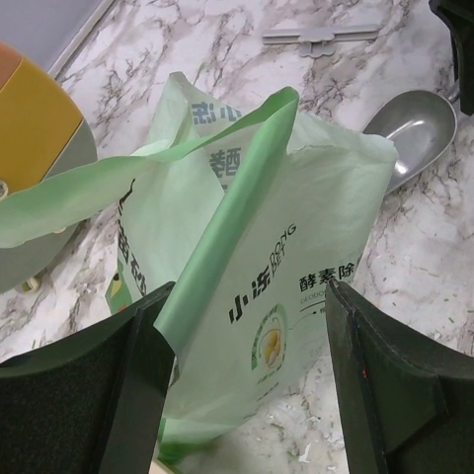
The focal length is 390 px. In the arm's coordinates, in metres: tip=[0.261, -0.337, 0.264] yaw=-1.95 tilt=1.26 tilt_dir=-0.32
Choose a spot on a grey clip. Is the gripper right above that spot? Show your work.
Grey clip: pixel (315, 41)
Where the gripper would land: (286, 327)
Error right in the image ≈ 0.026 m
Error up in the image ≈ 0.380 m
Image right, in the arm's axes = (cos(yaw), sin(yaw)) = (cos(-1.95), sin(-1.95)) = (-0.370, -0.929)
Image up, in the arm's axes = (-sin(yaw), cos(yaw)) = (0.929, -0.370)
Move = error right × image right + error up × image up = 0.026 × (-0.370, -0.929) + 0.380 × (0.929, -0.370) = (0.343, -0.165) m
Goal = tip + move = (0.261, -0.337) + (0.343, -0.165) = (0.604, -0.502) m
Distance to move = √(0.343² + (-0.165)²) = 0.381 m
Lined up (within 0.02 m)? 0.381 ≥ 0.02, so no
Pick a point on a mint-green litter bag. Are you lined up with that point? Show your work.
Mint-green litter bag: pixel (252, 252)
Where the gripper would land: (286, 327)
Error right in the image ≈ -0.006 m
Error up in the image ≈ 0.024 m
Image right, in the arm's axes = (cos(yaw), sin(yaw)) = (cos(-1.95), sin(-1.95)) = (-0.370, -0.929)
Image up, in the arm's axes = (-sin(yaw), cos(yaw)) = (0.929, -0.370)
Move = error right × image right + error up × image up = -0.006 × (-0.370, -0.929) + 0.024 × (0.929, -0.370) = (0.025, -0.003) m
Goal = tip + move = (0.261, -0.337) + (0.025, -0.003) = (0.286, -0.340) m
Distance to move = √(0.025² + (-0.003)²) = 0.025 m
Lined up (within 0.02 m)? 0.025 ≥ 0.02, so no
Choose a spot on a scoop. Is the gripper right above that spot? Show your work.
Scoop: pixel (419, 118)
Where the gripper would land: (286, 327)
Error right in the image ≈ 0.130 m
Error up in the image ≈ 0.234 m
Image right, in the arm's axes = (cos(yaw), sin(yaw)) = (cos(-1.95), sin(-1.95)) = (-0.370, -0.929)
Image up, in the arm's axes = (-sin(yaw), cos(yaw)) = (0.929, -0.370)
Move = error right × image right + error up × image up = 0.130 × (-0.370, -0.929) + 0.234 × (0.929, -0.370) = (0.169, -0.207) m
Goal = tip + move = (0.261, -0.337) + (0.169, -0.207) = (0.430, -0.544) m
Distance to move = √(0.169² + (-0.207)²) = 0.267 m
Lined up (within 0.02 m)? 0.267 ≥ 0.02, so no
